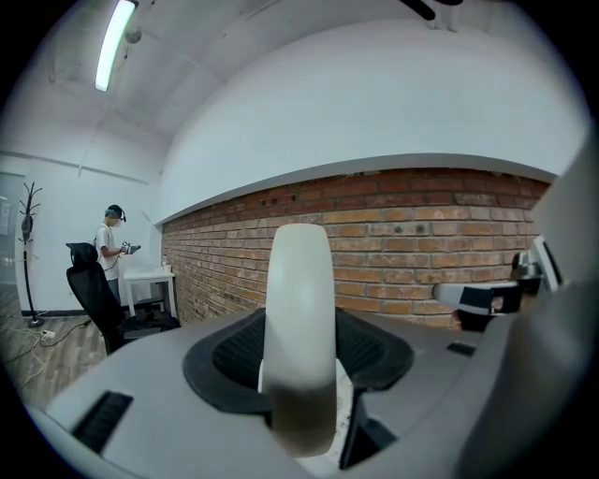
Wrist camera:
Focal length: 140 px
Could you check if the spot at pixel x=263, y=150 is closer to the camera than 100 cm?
yes
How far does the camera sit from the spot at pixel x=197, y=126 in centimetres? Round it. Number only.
117
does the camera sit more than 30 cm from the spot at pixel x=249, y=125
yes
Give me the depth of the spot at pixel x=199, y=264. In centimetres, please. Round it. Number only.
107
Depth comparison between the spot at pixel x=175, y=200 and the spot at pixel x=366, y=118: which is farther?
spot at pixel x=175, y=200
